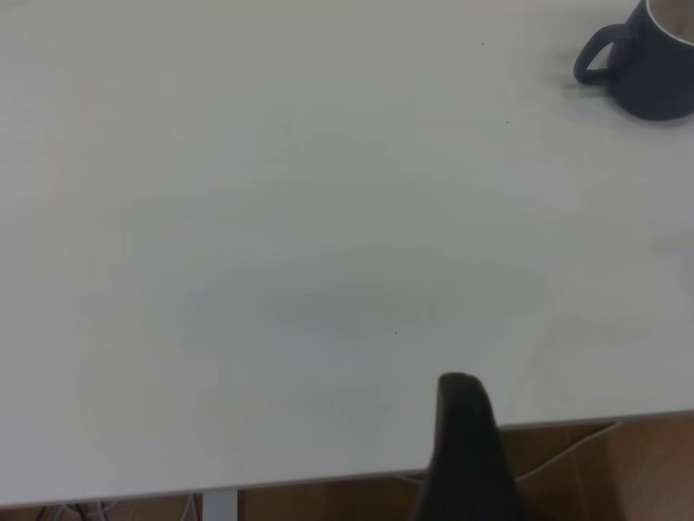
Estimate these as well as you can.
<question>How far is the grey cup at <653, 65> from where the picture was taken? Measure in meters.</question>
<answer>0.515m</answer>
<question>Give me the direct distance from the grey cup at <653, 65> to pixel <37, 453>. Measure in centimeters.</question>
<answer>52.9cm</answer>
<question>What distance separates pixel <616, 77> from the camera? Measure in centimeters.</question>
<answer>55.9cm</answer>
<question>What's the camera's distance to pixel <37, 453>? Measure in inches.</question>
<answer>17.9in</answer>
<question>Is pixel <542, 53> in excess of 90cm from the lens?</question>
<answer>no</answer>
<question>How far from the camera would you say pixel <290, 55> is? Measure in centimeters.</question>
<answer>60.6cm</answer>
